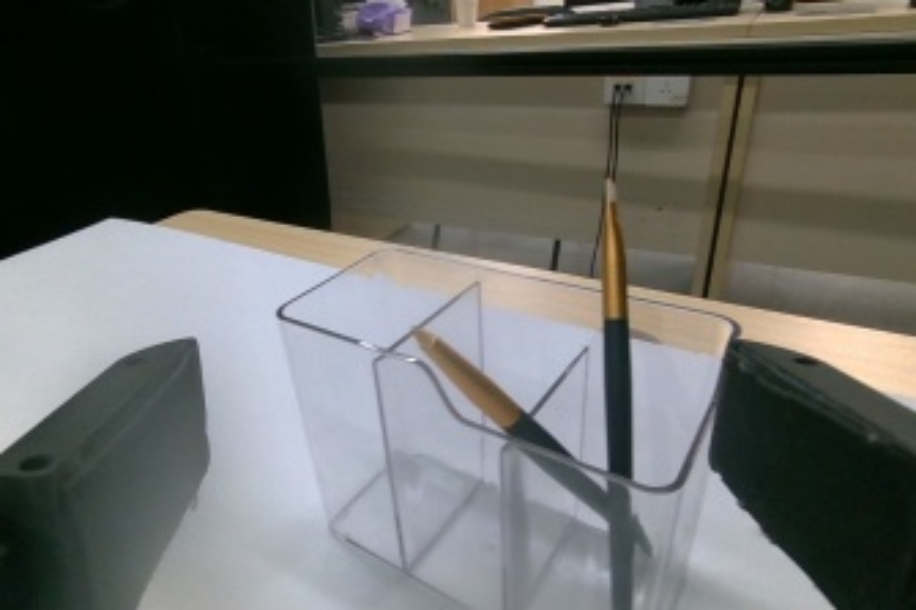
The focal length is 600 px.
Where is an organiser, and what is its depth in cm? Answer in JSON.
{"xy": [444, 499], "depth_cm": 18.0}
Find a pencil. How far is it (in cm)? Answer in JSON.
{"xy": [619, 370], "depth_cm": 17.0}
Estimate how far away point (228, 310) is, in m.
0.422
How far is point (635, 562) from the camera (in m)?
0.144
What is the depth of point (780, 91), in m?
1.153
